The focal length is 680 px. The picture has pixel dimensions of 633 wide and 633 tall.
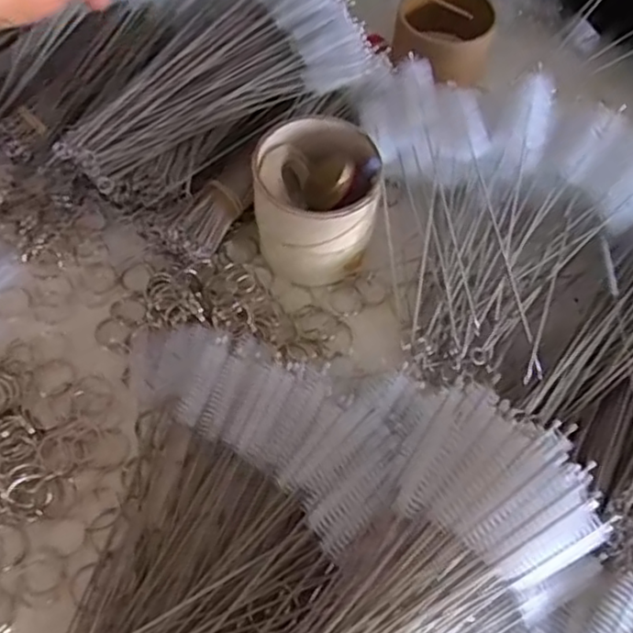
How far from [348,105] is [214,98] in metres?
0.094

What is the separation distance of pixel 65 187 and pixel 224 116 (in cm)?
13.1

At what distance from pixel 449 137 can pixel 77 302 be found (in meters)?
0.273

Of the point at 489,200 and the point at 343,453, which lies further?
the point at 489,200

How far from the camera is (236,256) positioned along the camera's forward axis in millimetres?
483

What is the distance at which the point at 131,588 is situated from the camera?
0.364 meters

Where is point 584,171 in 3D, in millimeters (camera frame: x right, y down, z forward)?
(169, -92, 427)

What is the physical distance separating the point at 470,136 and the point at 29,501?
0.349 metres

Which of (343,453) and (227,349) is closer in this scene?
(343,453)

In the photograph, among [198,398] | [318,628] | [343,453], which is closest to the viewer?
[318,628]

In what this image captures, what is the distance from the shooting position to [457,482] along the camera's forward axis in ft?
0.955

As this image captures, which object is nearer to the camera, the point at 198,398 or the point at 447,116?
the point at 198,398

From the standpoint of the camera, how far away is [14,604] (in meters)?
0.364

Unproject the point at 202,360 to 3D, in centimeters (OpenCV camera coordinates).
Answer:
(-6.9, 2.6, 40.7)

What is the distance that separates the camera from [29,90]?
0.501 m

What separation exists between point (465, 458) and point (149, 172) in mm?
289

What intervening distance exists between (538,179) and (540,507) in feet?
0.745

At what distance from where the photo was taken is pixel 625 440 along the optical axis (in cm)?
39.5

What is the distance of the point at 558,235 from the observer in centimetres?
44.0

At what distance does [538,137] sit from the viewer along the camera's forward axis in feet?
1.421

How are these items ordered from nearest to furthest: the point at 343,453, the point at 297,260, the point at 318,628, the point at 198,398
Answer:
the point at 318,628 < the point at 343,453 < the point at 198,398 < the point at 297,260

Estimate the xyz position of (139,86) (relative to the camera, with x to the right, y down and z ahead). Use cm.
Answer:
(-12.0, -15.6, 46.0)

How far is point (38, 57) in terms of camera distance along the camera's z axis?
50.6 centimetres
